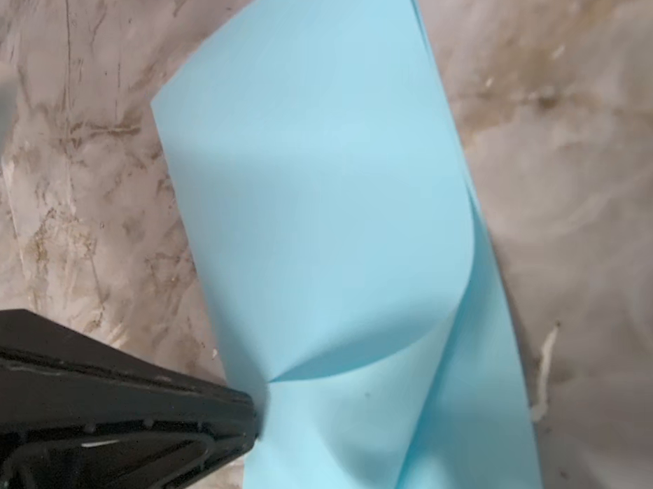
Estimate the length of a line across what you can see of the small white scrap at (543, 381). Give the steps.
Real size ≈ 1.8 cm
Opposite edges: (537, 422), (551, 330)
Size in the image = √((551 − 537)² + (422 − 330)²) = 93 px
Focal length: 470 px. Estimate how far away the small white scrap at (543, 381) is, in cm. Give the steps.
Depth = focal length × real size / size in the image = 470 × 1.8 / 93 = 9.1 cm
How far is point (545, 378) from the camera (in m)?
0.094
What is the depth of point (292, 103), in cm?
13.9
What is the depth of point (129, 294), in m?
0.212
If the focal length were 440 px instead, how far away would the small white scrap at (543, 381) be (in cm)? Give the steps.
Depth = focal length × real size / size in the image = 440 × 1.8 / 93 = 8.5 cm
